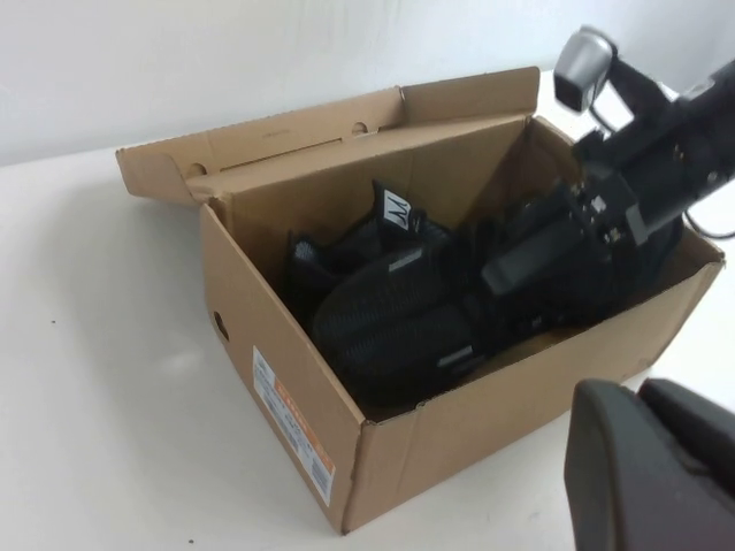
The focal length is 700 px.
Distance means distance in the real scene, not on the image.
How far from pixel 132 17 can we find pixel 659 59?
0.764 metres

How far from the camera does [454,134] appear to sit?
0.591m

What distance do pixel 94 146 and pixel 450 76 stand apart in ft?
1.432

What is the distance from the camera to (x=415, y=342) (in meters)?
0.452

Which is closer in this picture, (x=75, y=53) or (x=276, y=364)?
(x=276, y=364)

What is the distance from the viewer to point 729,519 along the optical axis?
69 mm

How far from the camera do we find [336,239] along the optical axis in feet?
1.790

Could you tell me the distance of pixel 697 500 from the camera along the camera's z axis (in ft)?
0.238

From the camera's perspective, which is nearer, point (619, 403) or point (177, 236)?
point (619, 403)

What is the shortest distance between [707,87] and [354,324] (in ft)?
0.819

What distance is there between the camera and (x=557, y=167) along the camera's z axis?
0.616 m

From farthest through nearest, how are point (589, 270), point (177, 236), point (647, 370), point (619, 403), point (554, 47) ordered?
point (554, 47) > point (177, 236) > point (647, 370) > point (589, 270) > point (619, 403)

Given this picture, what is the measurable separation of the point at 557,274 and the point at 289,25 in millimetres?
449

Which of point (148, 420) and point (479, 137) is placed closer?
point (148, 420)

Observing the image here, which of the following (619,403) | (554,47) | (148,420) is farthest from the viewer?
(554,47)

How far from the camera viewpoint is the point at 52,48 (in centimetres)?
64.8

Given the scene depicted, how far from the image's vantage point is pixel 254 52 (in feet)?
2.446

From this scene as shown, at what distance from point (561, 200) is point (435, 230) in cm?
15.6

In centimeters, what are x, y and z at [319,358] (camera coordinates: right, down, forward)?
(-2.7, 4.7, 39.4)

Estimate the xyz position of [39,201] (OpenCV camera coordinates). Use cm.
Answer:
(-30.6, -6.9, 65.7)

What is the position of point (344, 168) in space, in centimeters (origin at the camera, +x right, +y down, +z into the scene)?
(-1.8, -8.3, 54.1)

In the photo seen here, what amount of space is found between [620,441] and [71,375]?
19.83 inches

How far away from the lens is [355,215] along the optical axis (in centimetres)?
57.8
